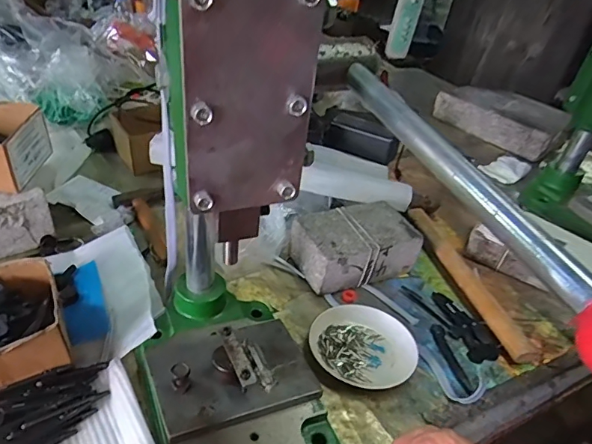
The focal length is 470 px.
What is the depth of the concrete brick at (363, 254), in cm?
64.4
